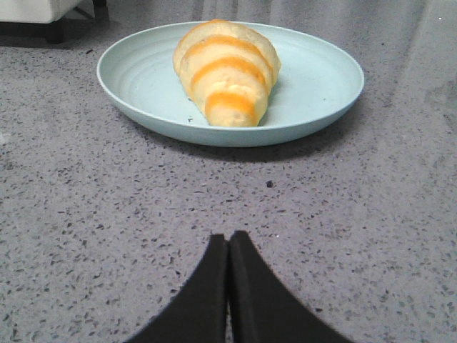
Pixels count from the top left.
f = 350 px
The side offset from the fingertips to the pale green plate at (319, 83) works out to 3.1 inches to the right.
In the wrist view, the vertical jog that puts the tool tip in line with the pale green plate at (319, 83) is 1.2 inches up.
